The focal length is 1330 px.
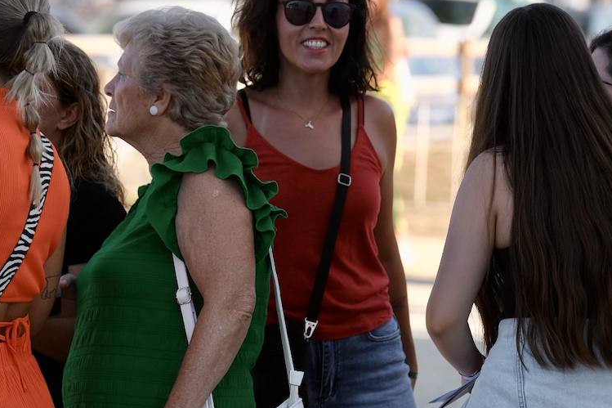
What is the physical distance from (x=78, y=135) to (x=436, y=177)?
13.1m

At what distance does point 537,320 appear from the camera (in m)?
2.78

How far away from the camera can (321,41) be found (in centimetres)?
387

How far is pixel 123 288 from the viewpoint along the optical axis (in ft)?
9.93

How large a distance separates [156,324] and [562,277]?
920 mm

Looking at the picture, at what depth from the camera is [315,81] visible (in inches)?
156

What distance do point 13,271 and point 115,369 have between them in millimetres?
330

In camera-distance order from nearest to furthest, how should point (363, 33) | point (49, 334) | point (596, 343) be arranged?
point (596, 343) < point (49, 334) < point (363, 33)

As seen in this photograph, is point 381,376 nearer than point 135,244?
No

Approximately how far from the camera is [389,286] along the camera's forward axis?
13.4ft

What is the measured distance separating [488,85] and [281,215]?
0.57 m

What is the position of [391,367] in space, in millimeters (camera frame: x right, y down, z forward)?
(248, 471, 3847)

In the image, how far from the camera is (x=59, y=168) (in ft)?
10.2

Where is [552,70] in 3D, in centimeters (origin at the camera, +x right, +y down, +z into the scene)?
(53, -29, 283)

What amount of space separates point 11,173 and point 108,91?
453 mm

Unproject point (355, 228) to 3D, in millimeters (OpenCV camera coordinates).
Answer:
(140, 70, 3793)

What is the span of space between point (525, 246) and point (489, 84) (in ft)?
1.26

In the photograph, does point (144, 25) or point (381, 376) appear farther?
point (381, 376)

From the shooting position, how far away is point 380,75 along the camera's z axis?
4.24 meters

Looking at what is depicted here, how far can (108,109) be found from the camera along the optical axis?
361 centimetres

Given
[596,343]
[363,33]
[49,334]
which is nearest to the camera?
[596,343]

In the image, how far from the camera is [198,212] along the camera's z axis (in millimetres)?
2972

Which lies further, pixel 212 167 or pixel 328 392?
pixel 328 392
